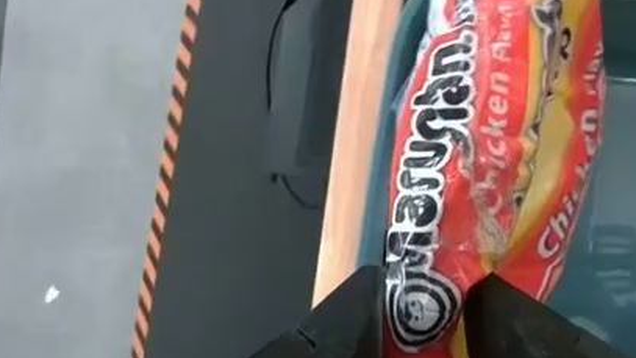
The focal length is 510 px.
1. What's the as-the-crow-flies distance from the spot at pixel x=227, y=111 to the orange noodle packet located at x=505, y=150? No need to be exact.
About 1.16 m.
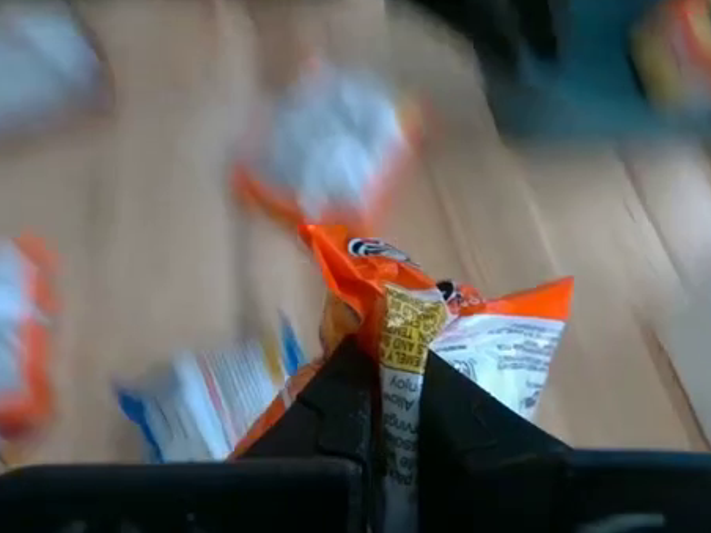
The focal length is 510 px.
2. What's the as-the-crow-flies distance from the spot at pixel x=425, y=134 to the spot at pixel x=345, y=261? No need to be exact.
About 0.33 m.
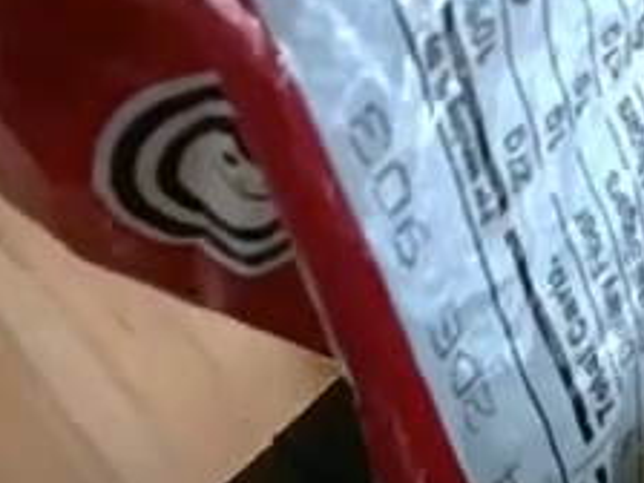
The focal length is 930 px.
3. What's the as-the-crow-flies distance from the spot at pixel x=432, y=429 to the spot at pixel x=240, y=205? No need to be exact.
About 0.02 m.
